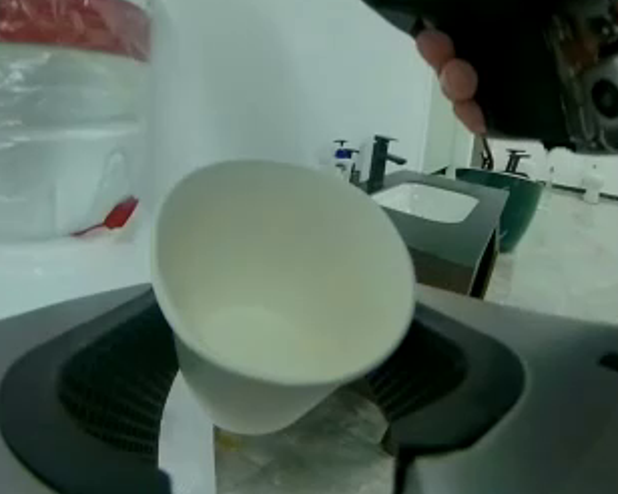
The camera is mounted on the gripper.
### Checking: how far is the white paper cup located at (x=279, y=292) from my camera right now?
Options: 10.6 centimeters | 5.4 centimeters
10.6 centimeters

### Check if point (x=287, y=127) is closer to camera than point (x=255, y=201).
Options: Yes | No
No

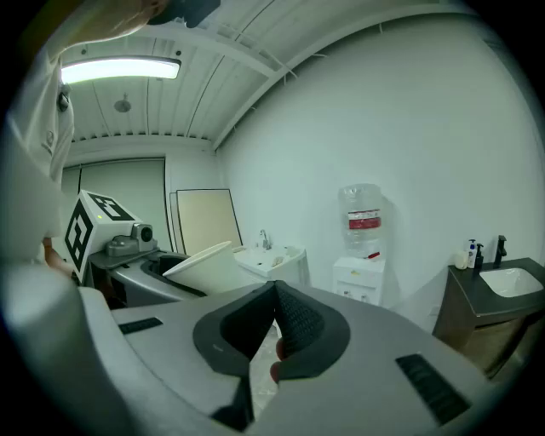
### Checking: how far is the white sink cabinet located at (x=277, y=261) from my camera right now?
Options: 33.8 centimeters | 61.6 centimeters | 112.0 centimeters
112.0 centimeters

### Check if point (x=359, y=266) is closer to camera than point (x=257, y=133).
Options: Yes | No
Yes

